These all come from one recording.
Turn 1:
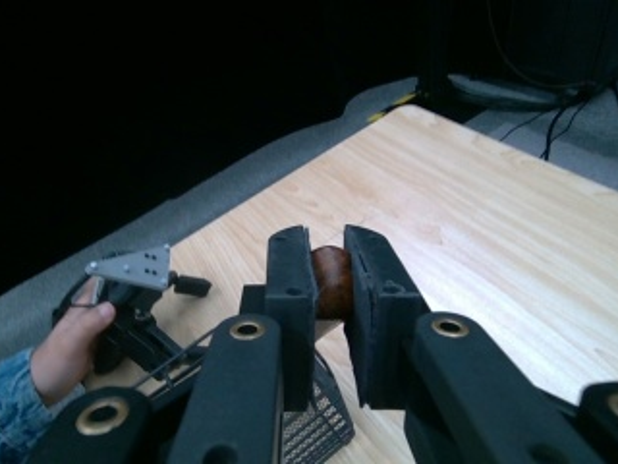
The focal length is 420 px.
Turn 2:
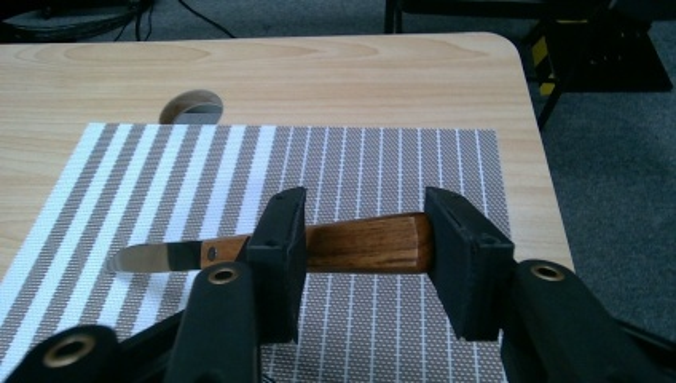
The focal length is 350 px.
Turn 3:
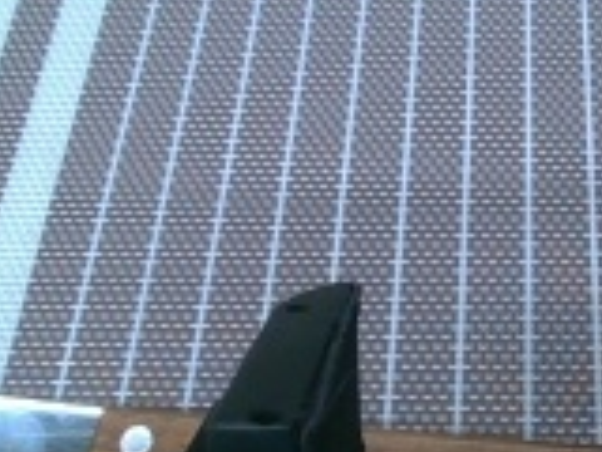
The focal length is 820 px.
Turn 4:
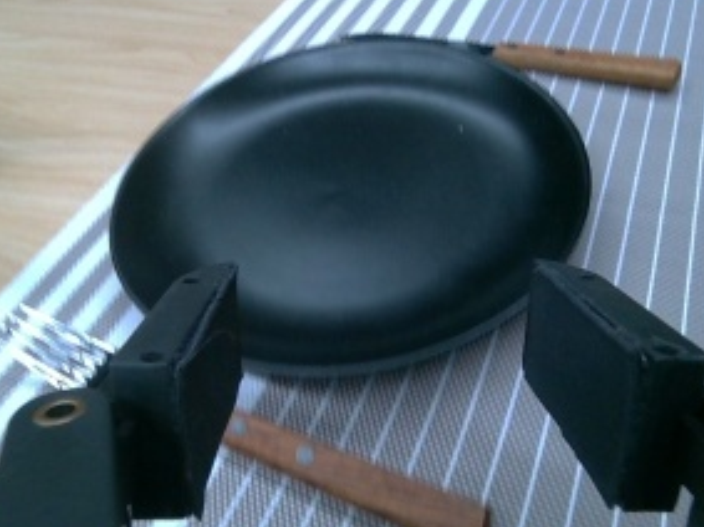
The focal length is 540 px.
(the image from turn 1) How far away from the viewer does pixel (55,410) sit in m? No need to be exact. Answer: 0.37
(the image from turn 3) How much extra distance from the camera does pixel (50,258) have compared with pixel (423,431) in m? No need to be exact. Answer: 0.05
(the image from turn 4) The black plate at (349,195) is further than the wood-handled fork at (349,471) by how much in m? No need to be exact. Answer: 0.09
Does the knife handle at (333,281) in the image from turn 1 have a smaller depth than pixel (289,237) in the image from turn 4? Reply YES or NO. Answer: YES
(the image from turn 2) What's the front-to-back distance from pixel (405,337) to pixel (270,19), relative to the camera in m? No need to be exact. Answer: 1.17
